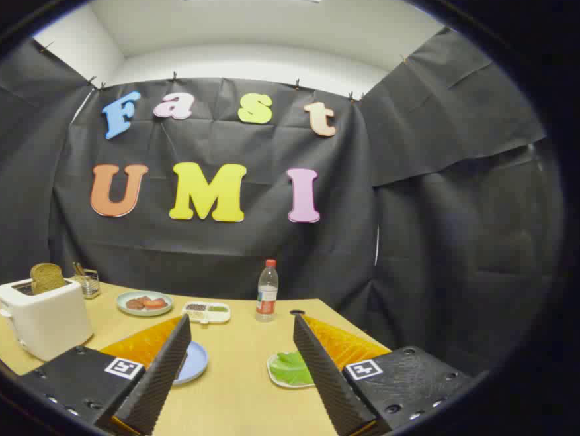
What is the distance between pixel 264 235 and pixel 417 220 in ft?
2.48

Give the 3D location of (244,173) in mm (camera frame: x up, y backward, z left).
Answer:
(258, -1030, 223)

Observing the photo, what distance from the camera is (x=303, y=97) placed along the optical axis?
116.0 centimetres

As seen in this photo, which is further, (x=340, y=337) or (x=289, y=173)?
(x=289, y=173)

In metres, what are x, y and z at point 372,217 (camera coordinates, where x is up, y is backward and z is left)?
(0.004, -1.159, -0.473)

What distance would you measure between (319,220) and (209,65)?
1389 mm

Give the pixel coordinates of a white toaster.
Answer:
(44, 319)

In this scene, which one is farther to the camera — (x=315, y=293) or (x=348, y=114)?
(x=348, y=114)

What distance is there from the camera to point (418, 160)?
857 millimetres

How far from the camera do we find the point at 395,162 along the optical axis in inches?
39.81

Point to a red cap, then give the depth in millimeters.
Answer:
(271, 264), 646 millimeters

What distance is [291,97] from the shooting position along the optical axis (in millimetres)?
1136

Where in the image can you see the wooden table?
[245,391]

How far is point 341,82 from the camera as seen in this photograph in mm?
1235

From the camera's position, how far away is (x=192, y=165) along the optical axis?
952 mm

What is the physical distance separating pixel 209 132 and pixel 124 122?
55.8 cm

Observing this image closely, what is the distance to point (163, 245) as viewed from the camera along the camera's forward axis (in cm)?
85.2

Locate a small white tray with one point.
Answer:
(273, 378)

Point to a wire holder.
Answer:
[88, 283]

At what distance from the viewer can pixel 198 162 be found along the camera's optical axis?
37.94 inches

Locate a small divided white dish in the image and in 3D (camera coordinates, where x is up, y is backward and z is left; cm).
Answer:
(206,311), at (-35.6, -59.7, 26.4)

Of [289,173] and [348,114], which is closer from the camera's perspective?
[289,173]

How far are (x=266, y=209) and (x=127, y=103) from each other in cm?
118.1
